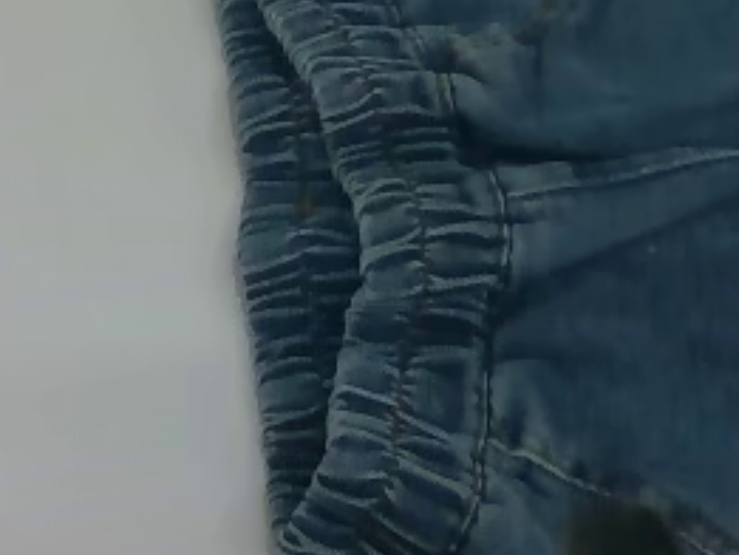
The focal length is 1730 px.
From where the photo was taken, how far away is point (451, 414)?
19.08 inches

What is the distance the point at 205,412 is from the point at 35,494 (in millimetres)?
54

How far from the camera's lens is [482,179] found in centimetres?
52.2

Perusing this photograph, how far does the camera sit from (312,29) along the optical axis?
56.4 centimetres

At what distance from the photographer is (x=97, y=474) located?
492 millimetres

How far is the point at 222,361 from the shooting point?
0.516m

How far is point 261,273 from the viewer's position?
522 millimetres

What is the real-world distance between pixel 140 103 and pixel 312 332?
115 millimetres

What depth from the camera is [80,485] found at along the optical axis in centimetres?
49.0

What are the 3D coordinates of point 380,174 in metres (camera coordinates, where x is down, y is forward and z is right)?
(-0.031, 0.524, 0.003)

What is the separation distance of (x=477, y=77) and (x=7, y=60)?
0.517 ft

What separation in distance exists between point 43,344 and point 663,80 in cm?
21.2

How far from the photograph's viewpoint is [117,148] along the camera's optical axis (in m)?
0.560

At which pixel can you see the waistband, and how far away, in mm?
[372,284], 500 mm

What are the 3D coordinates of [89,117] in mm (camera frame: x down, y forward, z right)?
(-52, 566, -91)
